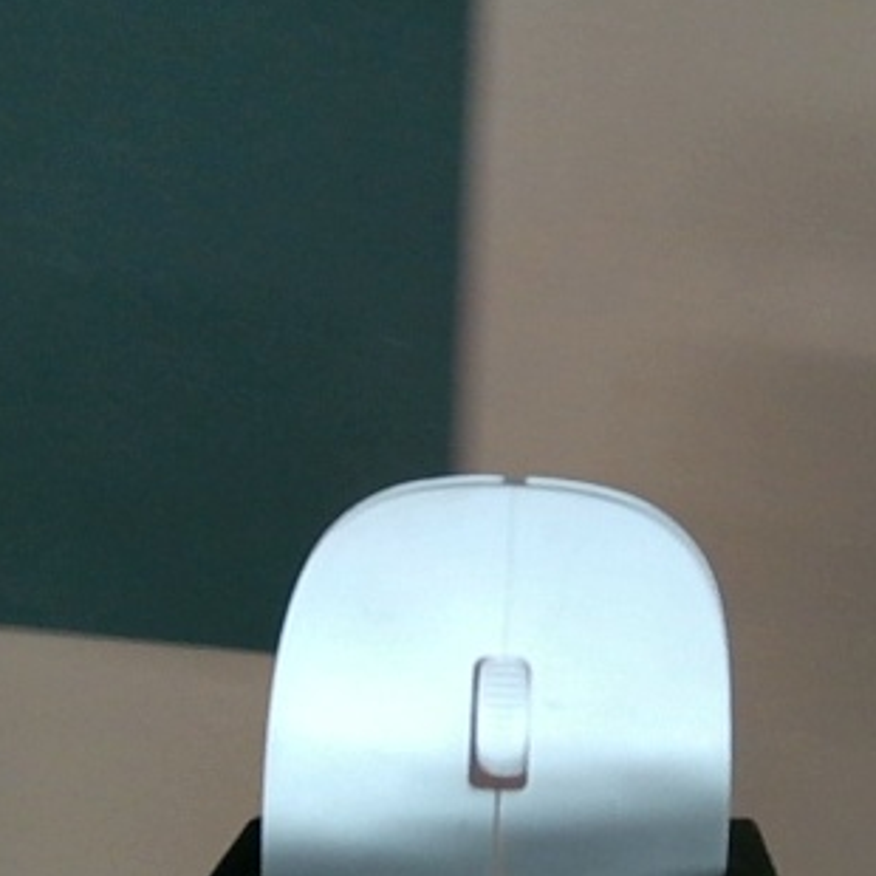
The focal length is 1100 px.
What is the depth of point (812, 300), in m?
0.293
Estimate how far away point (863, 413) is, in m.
0.303
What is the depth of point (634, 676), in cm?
13.4
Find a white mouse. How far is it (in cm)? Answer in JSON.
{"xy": [498, 747], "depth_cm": 13.3}
